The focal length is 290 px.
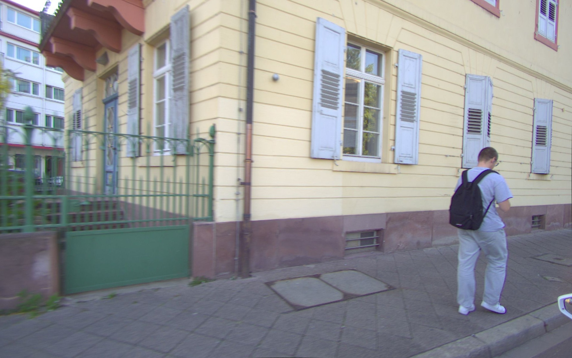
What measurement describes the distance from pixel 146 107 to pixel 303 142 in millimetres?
3140

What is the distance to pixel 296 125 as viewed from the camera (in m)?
4.42

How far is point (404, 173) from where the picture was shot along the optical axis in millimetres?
5718

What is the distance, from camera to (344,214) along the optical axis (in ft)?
16.1

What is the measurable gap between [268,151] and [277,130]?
32cm

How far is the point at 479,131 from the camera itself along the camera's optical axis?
6.70 m

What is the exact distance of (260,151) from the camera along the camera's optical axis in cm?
414

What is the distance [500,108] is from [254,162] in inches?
276

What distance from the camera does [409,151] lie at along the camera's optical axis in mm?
5646

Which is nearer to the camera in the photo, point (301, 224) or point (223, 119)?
point (223, 119)

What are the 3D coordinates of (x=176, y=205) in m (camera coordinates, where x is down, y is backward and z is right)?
(0.30, -3.71, -1.41)

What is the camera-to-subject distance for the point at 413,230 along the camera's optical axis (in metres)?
5.87

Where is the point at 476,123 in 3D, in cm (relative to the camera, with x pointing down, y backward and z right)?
(-128, -674, 434)

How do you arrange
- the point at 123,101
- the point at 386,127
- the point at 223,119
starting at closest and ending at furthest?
the point at 223,119
the point at 386,127
the point at 123,101

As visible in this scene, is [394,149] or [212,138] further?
[394,149]

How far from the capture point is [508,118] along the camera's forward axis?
7.74m

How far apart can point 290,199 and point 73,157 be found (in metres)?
7.80

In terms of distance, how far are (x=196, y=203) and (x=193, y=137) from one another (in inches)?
35.1

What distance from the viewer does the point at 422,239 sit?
6.01m

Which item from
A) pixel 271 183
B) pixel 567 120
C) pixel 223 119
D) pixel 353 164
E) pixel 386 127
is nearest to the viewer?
pixel 223 119

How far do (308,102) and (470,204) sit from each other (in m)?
2.58

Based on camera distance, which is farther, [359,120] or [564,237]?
[564,237]

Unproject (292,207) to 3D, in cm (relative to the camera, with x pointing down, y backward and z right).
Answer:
(38, -441, 6)
